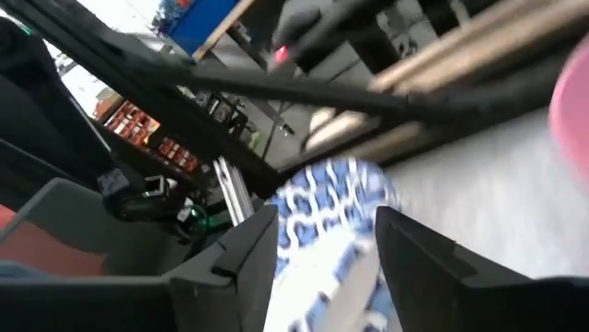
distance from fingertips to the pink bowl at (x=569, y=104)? 5.9 inches
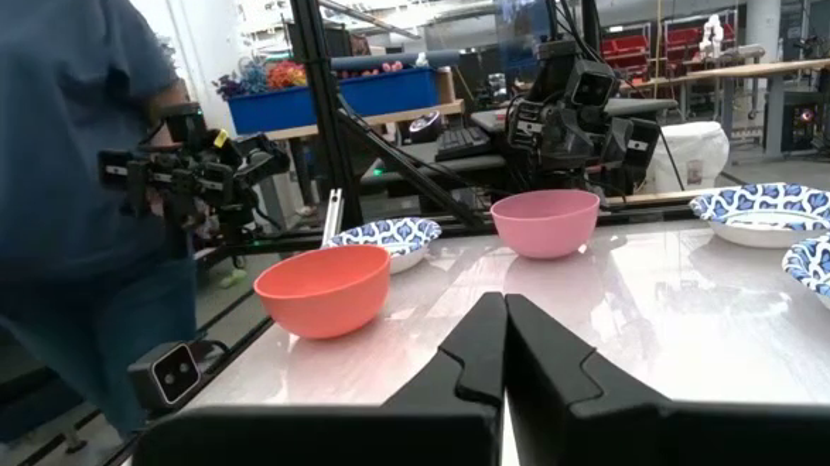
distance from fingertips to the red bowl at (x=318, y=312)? 15.8 inches
